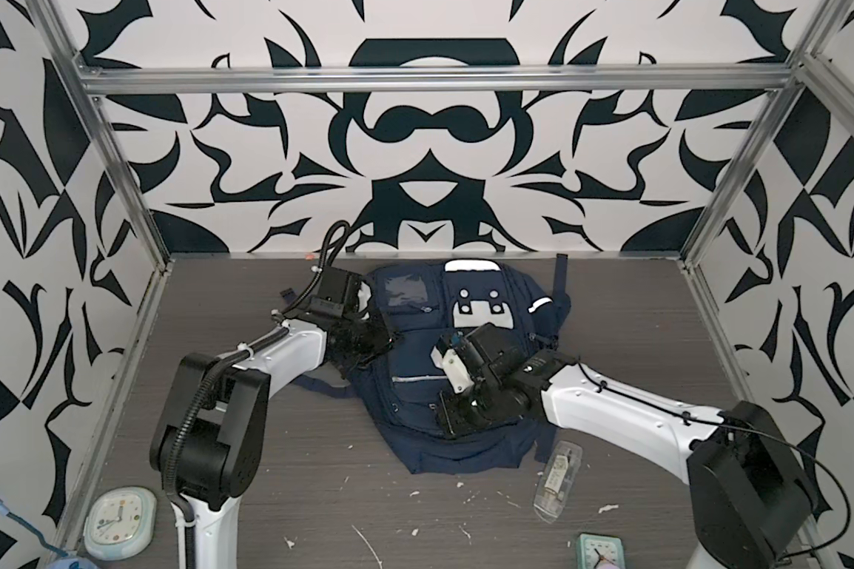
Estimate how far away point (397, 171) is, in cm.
112.5
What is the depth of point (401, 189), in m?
1.167
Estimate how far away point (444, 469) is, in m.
0.908
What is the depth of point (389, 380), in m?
0.929
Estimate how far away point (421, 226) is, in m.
1.238
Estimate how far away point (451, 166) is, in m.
1.122
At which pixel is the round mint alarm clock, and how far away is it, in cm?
(123, 513), 85.3 cm
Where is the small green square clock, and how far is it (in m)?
(594, 550), 0.828 m
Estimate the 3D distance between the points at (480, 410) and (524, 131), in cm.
57.8
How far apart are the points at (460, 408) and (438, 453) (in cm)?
12.8
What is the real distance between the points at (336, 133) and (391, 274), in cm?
28.8
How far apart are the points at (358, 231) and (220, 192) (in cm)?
29.9
